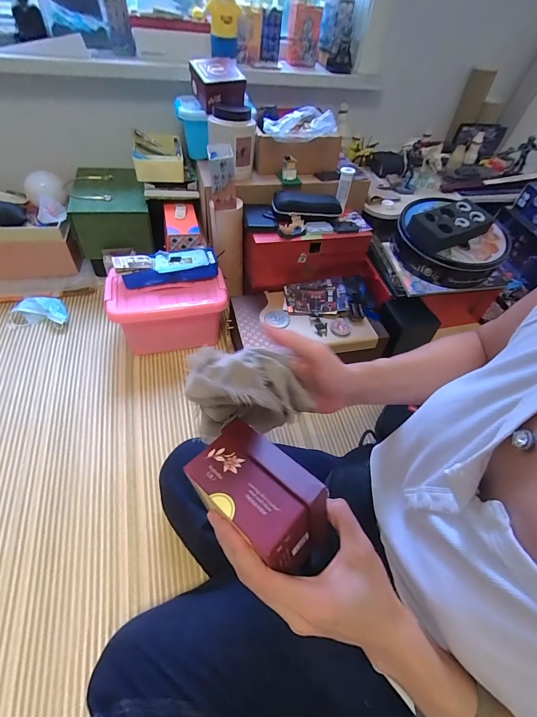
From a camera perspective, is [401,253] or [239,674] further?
[401,253]

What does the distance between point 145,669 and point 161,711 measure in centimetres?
4.3

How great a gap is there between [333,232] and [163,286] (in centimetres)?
41.4

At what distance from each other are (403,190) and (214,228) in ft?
1.876

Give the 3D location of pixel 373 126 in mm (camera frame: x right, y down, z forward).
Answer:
(338, -744, 1048)

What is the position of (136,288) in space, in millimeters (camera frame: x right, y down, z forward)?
(-300, -160, 742)

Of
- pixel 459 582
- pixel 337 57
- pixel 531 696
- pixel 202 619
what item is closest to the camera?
pixel 531 696

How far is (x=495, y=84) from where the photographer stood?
998mm

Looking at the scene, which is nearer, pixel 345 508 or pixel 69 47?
pixel 345 508

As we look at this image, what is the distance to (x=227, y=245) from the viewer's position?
0.791 meters

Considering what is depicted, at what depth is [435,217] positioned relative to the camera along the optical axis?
0.745m

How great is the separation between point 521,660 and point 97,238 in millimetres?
991

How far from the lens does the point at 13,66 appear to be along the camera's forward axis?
2.501 feet

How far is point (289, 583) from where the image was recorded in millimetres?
229

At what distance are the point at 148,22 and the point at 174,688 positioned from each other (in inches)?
49.31

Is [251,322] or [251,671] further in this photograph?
[251,322]

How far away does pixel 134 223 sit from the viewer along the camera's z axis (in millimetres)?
828

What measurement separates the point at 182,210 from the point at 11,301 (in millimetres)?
520

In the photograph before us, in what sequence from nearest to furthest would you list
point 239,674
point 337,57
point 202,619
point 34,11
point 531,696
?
point 531,696 → point 239,674 → point 202,619 → point 34,11 → point 337,57

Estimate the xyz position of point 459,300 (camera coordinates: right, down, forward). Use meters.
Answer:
(0.548, -0.166, 0.936)

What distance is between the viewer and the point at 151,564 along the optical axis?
21.49 inches

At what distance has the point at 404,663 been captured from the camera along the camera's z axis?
247 mm

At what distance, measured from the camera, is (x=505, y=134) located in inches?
42.16
